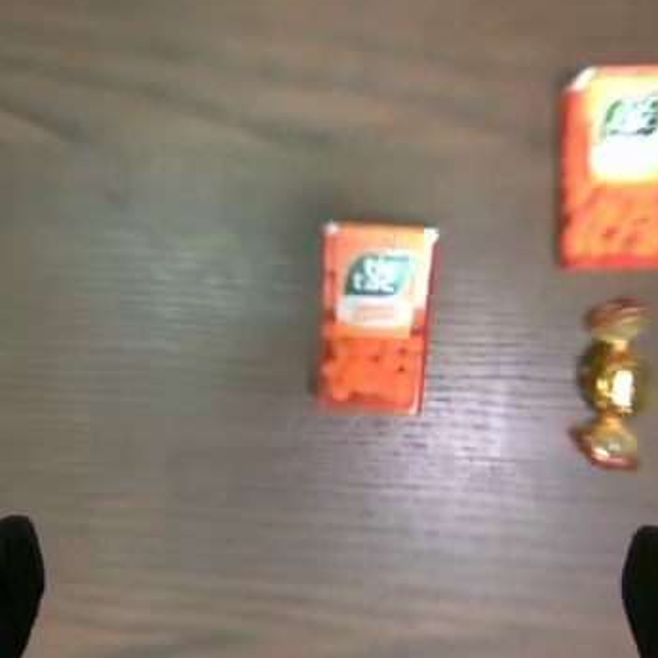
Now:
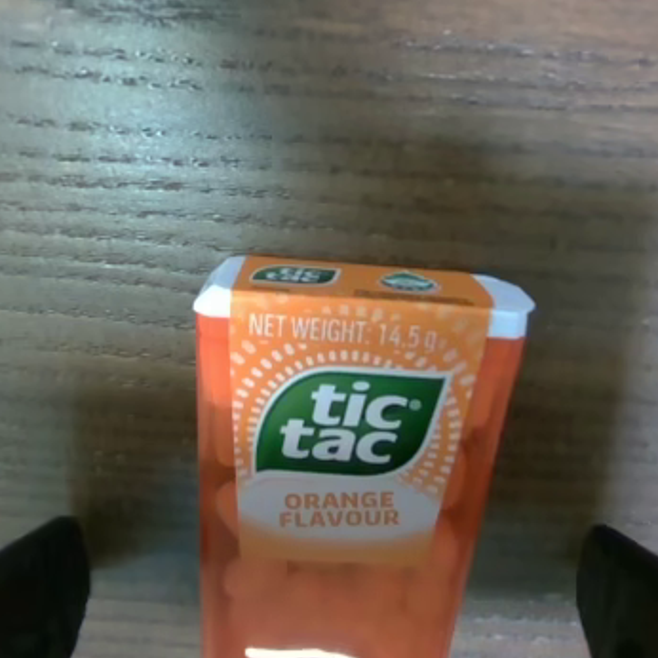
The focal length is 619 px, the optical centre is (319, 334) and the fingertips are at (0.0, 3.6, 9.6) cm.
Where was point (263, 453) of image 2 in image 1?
[346, 287]
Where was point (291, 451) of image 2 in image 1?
[357, 286]
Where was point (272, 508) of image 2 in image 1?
[349, 312]
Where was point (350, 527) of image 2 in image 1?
[377, 320]
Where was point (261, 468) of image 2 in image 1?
[345, 294]
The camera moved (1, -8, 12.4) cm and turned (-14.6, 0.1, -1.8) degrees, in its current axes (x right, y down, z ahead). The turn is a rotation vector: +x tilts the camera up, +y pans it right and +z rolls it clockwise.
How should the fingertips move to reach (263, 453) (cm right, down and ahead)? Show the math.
Match in image 1: (346, 287)
Lens distortion: small
Corrected for the turn = (346, 287) rotated by (14.6, -0.1, 1.8) degrees = (350, 123)
Parallax in y = 123 - 453 = -330 px
Pixels from centre = 123 - 334 = -211 px
Depth = (focal length * move down - pixels from centre * move ahead) / parallax = (619 * (-8) - (-211) * 12.4) / (-330) = (-4952 - (-2616.4)) / (-330) = -2335.6 / (-330) = 7.1 cm
Right of the camera = (x - centre x) * depth / focal length = (263 - 319) * 7.1 / 619 = -0.6 cm
Down from the camera = (y - centre y) * depth / focal length = (453 - 334) * 7.1 / 619 = 1.4 cm
From the fingertips = (right, down, depth) - fingertips = (-0.6, 1.4, 7.1) - (0.0, 3.6, 9.6) = (-0.6, -2.2, -2.5) cm
Would the fingertips close on that exact spot? no
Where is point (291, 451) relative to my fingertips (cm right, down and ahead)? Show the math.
Match in image 1: (357, 286)
Lens distortion: small
Corrected for the turn = (357, 286) rotated by (14.6, -0.1, 1.8) degrees = (362, 122)
Parallax in y = 122 - 451 = -329 px
Pixels from centre = 122 - 334 = -212 px
Depth = (focal length * move down - pixels from centre * move ahead) / parallax = (619 * (-8) - (-212) * 12.4) / (-329) = (-4952 - (-2628.8)) / (-329) = -2323.2 / (-329) = 7.1 cm
Right of the camera = (x - centre x) * depth / focal length = (291 - 319) * 7.1 / 619 = -0.3 cm
Down from the camera = (y - centre y) * depth / focal length = (451 - 334) * 7.1 / 619 = 1.3 cm
From the fingertips = (right, down, depth) - fingertips = (-0.3, 1.3, 7.1) - (0.0, 3.6, 9.6) = (-0.3, -2.3, -2.5) cm
Would the fingertips close on that exact spot? no
